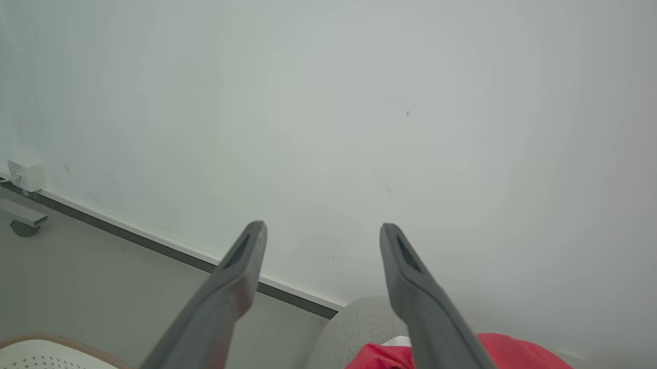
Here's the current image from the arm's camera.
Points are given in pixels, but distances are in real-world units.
Report the point-to-point distance between pixel x=253, y=40 and pixel x=513, y=215. Roughly is fine. Reply in plain English.
=> The distance from pixel x=253, y=40 to pixel x=513, y=215 is 628 millimeters.
Please tell me the depth of pixel x=30, y=83 as seen from the camera. Roughly is fine. Reply in plain English.
=> The distance between the lens and pixel x=30, y=83 is 753 millimeters.
which one is more distant pixel x=71, y=68 or pixel x=513, y=215
Reply in plain English.
=> Of pixel x=71, y=68 and pixel x=513, y=215, the one with the larger depth is pixel x=71, y=68.
Depth estimate for pixel x=253, y=40, please. Roughly is fine. Reply in plain English.
=> Seen from the camera, pixel x=253, y=40 lies at a depth of 588 millimeters.
